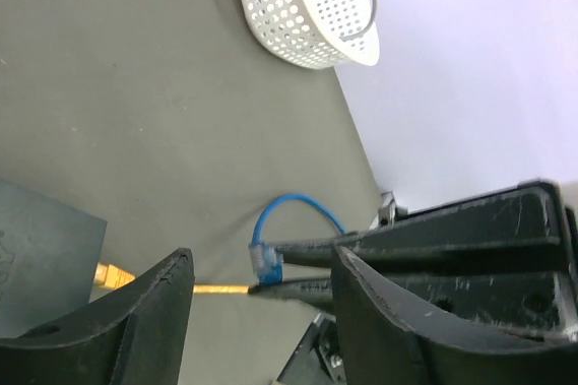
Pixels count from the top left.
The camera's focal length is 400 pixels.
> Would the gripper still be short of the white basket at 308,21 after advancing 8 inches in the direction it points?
yes
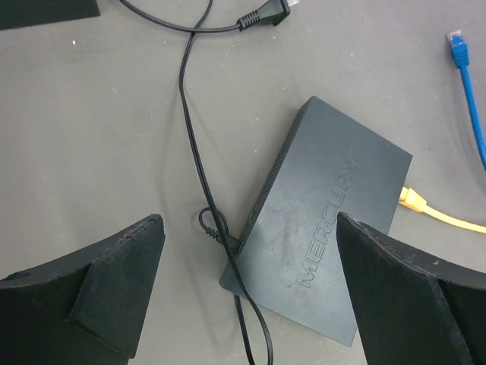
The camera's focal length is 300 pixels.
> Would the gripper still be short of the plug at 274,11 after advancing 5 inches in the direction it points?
yes
